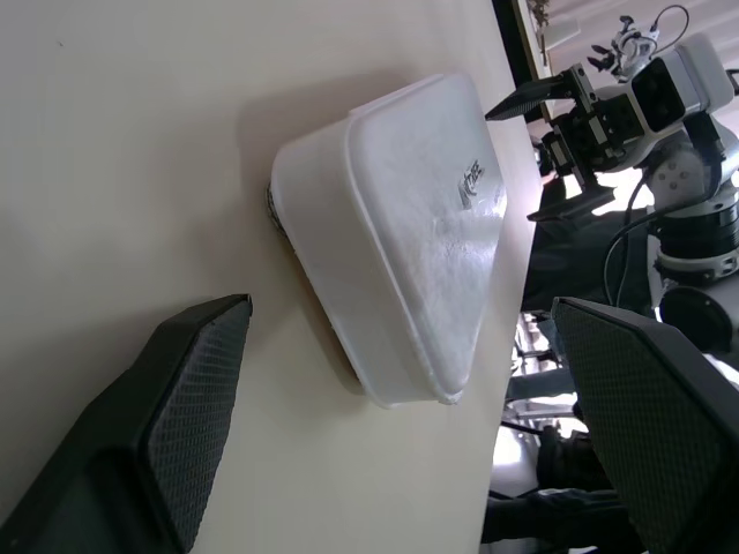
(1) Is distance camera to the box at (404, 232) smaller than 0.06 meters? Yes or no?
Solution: No
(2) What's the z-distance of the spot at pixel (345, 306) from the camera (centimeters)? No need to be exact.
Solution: 12 centimeters
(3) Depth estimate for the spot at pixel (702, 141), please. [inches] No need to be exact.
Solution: 12 inches
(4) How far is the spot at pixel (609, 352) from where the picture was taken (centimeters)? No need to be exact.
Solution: 8 centimeters
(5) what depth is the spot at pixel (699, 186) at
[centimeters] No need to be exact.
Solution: 32 centimeters
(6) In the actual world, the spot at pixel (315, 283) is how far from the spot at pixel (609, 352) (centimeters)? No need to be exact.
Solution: 7 centimeters
